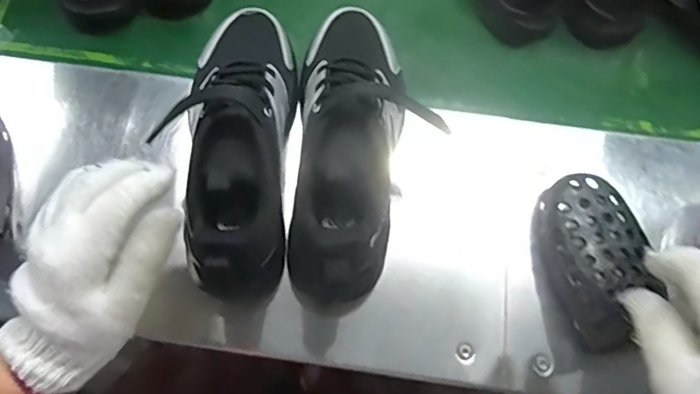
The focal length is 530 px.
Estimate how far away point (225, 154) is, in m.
0.384
